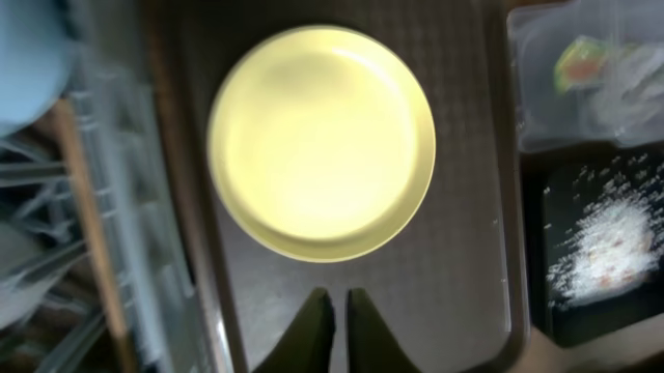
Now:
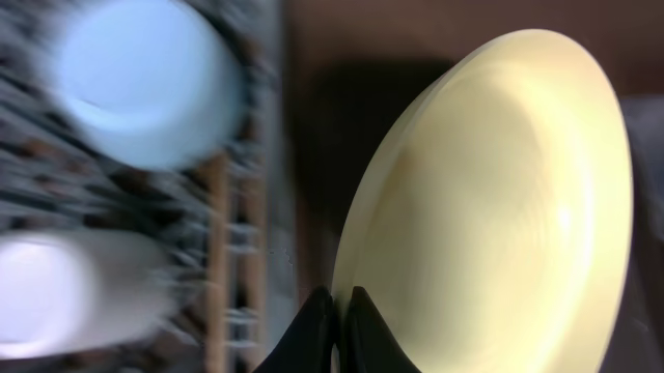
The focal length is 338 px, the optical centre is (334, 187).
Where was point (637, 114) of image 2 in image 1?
[526, 31]
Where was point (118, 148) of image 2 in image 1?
out of view
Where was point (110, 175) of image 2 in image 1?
out of view
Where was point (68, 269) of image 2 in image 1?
out of view
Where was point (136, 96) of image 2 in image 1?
out of view
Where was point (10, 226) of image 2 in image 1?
out of view
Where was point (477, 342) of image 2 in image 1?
hidden
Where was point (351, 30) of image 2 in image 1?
out of view
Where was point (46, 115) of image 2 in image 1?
out of view
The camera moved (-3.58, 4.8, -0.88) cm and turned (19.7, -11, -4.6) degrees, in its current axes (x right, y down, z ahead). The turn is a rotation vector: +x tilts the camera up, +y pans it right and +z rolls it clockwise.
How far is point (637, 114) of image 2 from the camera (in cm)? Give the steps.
In image 1: (526, 31)
Lens distortion: small
Without the rotation = (526, 31) rotated by (-19.7, 11, 4.6) degrees = (609, 164)
Parallax in y = 164 - 114 = 50 px
Pixels from centre = 164 - 187 = -23 px
Depth = (focal length · move down - pixels from centre · move ahead) / parallax = (338 · 4.8 - (-23) · (-0.88)) / 50 = (1622.4 - 20.24) / 50 = 1602.16 / 50 = 32.0 cm
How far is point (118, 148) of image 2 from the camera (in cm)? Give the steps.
In image 1: out of view, so can't triangulate
Depth ≈ 19.9 cm
